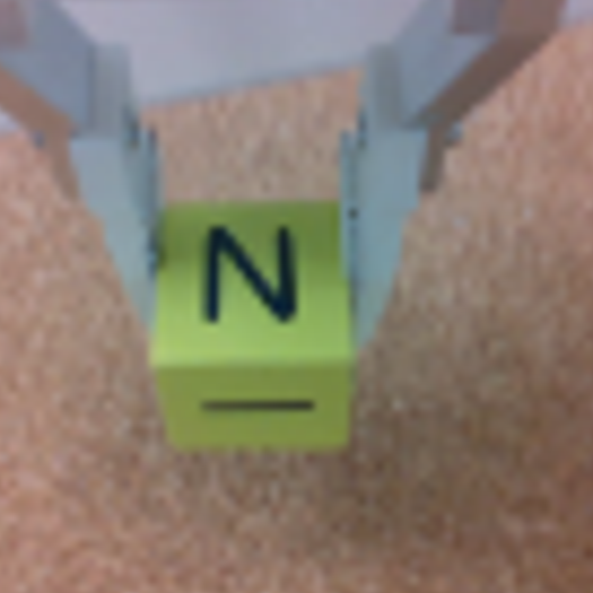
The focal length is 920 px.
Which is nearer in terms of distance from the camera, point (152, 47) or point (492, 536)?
point (492, 536)

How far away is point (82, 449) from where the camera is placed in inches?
10.78

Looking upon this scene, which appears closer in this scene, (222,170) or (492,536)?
(492,536)

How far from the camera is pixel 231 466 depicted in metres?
0.269

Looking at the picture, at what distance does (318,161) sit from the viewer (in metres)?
0.330

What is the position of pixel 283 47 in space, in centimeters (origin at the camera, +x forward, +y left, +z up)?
(33.8, 0.5, 9.2)

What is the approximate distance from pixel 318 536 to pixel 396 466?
0.031 meters

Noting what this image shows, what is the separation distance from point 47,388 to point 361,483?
0.101m

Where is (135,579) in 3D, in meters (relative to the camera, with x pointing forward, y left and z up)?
(0.253, 0.044, -0.078)

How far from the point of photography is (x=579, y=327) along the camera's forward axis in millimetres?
290

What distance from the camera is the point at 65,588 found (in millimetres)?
252

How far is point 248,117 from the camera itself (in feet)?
1.118

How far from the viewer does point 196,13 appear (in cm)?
32.4

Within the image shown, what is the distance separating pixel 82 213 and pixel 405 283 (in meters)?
0.115

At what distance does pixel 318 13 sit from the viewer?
0.329m

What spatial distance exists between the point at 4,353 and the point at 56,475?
0.154 feet
